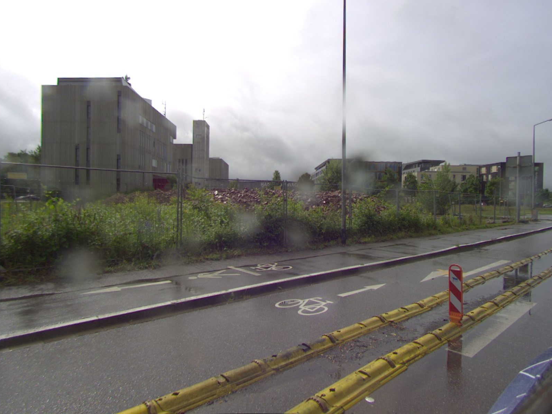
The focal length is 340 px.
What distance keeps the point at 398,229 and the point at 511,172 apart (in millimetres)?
17915

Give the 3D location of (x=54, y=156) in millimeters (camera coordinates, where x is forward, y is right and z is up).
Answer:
(67604, -45481, 10065)

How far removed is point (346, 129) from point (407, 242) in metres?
4.66

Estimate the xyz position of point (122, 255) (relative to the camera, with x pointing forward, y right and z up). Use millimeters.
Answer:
(7161, -3290, -1008)

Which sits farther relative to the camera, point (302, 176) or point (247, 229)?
point (302, 176)

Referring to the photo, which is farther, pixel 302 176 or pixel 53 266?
pixel 302 176

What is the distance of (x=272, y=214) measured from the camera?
32.6ft

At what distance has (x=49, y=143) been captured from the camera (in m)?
67.6

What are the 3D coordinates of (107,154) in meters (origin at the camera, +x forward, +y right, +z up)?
(67.97, -34.40, 10.29)

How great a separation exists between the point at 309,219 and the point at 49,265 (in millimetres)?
7347

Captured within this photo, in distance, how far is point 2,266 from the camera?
19.2ft

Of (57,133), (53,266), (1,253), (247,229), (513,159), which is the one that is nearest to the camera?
(1,253)

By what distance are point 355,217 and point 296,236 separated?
3906 millimetres

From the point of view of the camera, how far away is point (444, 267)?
859cm

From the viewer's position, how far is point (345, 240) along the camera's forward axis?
38.1 feet

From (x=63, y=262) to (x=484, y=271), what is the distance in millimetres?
9009

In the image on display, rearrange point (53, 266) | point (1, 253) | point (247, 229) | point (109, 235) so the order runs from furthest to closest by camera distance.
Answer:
point (247, 229) → point (109, 235) → point (53, 266) → point (1, 253)

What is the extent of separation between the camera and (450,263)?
30.7ft

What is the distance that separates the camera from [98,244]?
690cm

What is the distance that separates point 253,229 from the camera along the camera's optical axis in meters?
9.80

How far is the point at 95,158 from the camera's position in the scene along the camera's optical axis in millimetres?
67967

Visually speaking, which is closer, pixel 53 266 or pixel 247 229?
pixel 53 266

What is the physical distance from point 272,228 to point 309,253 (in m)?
1.32
